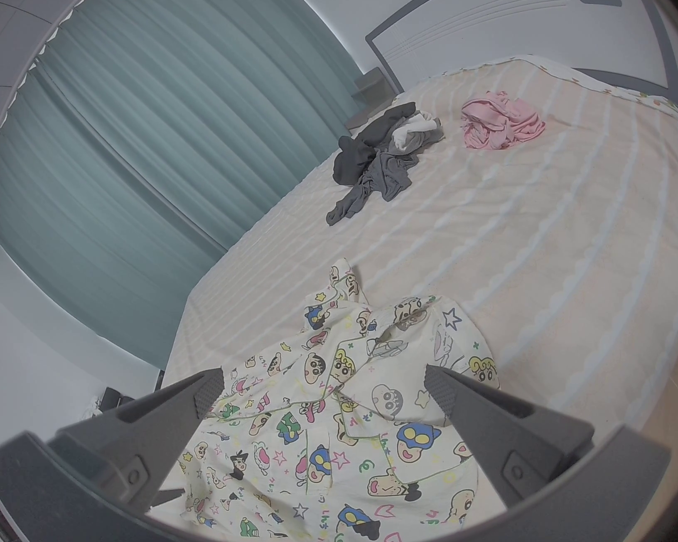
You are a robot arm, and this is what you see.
Looking through the camera, point <338, 187> is about thirty inches away.
The distance from point <338, 187> to point <219, 426> is thirty-two inches.
Measured from the camera, point <499, 378> is seven inches away.
A string stretched from point <220, 326> to point <222, 197> would measure forty-one inches.
From the lens, point <232, 344> is about twenty-two inches away.
Point <446, 180> is at a depth of seventeen inches.
Between point <219, 426> and point <220, 326>, the one lying at greater depth is point <220, 326>.
As the crow flies, point <446, 180> to point <499, 378> is sixteen inches.
